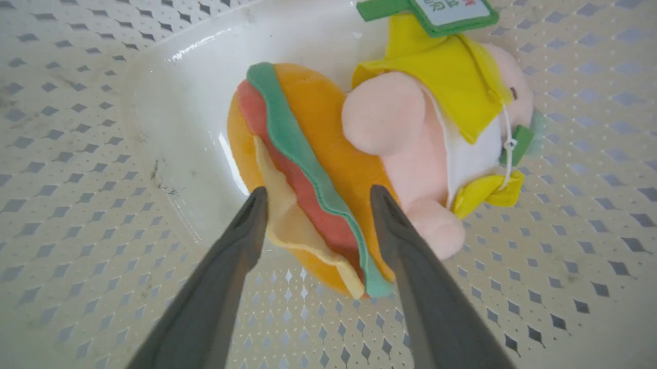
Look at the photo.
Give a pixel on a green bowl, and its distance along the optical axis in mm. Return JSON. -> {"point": null, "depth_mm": null}
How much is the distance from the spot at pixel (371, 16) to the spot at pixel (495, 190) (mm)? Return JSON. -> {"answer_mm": 116}
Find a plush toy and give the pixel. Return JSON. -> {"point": [389, 128]}
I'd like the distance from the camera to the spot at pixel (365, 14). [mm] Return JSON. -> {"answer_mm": 126}
